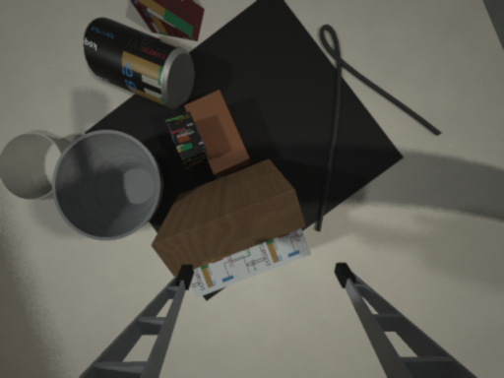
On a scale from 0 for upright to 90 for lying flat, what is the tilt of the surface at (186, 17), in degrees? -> About 54°.
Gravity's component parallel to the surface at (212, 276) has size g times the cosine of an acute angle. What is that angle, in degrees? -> About 90°.
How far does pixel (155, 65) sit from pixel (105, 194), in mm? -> About 189 mm.
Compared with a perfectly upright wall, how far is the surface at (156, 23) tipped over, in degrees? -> About 0°.
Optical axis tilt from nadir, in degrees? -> About 2°.
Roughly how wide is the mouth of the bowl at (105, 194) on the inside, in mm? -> About 126 mm.
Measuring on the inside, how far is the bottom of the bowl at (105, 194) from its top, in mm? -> About 60 mm.
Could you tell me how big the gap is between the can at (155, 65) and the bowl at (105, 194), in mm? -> About 58 mm.
